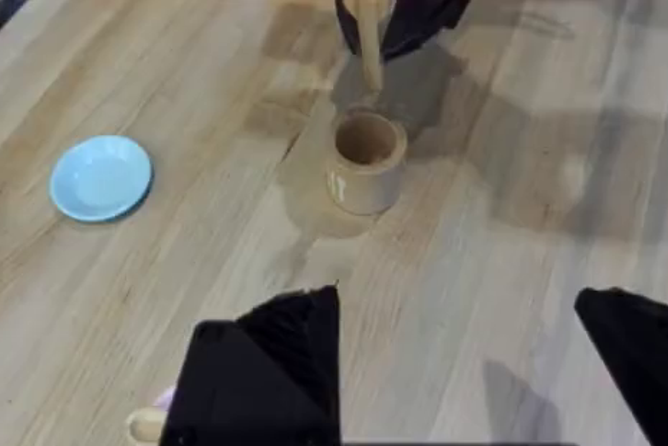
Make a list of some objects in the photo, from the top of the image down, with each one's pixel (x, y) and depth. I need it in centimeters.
wooden cup: [365, 169]; 35.6 cm
light blue plate: [102, 177]; 42.2 cm
wooden spoon: [144, 426]; 32.8 cm

